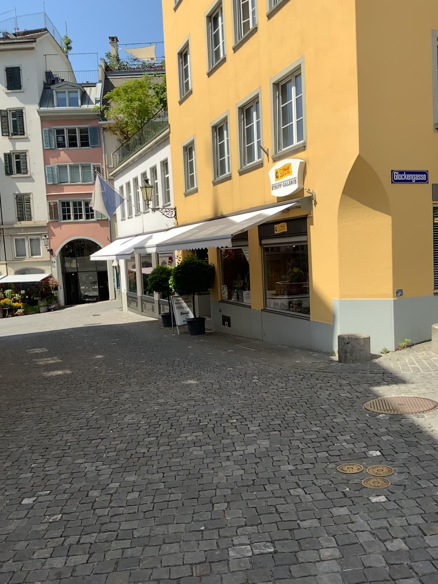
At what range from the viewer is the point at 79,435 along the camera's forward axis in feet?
15.8

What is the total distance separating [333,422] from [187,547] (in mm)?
2287

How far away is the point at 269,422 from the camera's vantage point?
15.4ft

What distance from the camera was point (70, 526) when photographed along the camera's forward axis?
3.00 metres

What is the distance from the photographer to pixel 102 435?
15.6 feet

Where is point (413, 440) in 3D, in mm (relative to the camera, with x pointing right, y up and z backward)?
(1586, -1233, -3996)

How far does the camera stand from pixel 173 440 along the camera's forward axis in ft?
14.6

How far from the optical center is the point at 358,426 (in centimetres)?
439

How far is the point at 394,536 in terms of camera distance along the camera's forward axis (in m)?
2.55

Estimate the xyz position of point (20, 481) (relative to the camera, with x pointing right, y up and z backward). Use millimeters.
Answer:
(-1548, -1483, -3775)

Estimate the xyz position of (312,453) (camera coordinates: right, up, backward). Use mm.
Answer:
(728, -1287, -3824)

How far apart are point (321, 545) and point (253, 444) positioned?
1623mm

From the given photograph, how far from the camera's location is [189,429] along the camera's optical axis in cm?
472

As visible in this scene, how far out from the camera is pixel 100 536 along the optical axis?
2.86 meters
